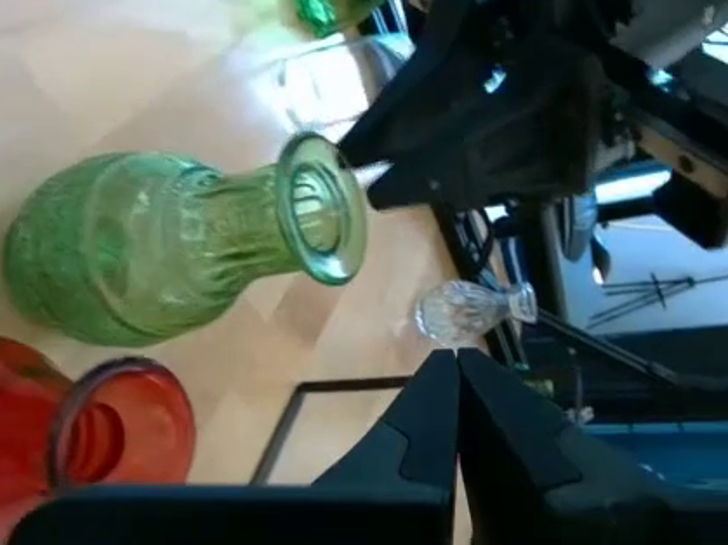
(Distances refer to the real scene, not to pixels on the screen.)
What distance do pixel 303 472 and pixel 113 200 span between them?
0.240 metres

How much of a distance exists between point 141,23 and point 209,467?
0.236 metres

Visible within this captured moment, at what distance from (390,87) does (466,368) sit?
0.134m

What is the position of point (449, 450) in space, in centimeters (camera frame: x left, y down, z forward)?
(-1.0, 2.1, 6.6)

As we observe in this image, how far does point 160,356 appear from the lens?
0.283m

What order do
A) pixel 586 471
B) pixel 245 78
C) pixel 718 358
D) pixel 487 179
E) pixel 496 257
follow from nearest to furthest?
pixel 586 471
pixel 487 179
pixel 245 78
pixel 496 257
pixel 718 358

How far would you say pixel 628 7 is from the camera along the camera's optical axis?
17.4 cm

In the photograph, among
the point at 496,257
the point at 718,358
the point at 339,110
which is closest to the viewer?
the point at 339,110

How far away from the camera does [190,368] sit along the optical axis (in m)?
0.298

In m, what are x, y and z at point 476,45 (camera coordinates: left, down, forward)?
(-0.041, -0.082, 0.202)

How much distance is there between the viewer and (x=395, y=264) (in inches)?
21.31

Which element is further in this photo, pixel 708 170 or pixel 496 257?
pixel 496 257

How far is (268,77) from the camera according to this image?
0.397 meters

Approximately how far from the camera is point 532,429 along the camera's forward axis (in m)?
0.070

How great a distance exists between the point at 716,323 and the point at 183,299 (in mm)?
3995

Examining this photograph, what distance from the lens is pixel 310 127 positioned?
434 millimetres

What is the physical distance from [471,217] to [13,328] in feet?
1.767

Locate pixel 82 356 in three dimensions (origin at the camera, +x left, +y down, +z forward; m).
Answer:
(0.120, 0.036, 0.247)

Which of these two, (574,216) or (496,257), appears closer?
(496,257)

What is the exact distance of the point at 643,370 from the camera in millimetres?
714

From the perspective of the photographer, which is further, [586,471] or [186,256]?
[186,256]

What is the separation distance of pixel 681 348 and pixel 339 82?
3281mm

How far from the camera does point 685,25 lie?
0.183m
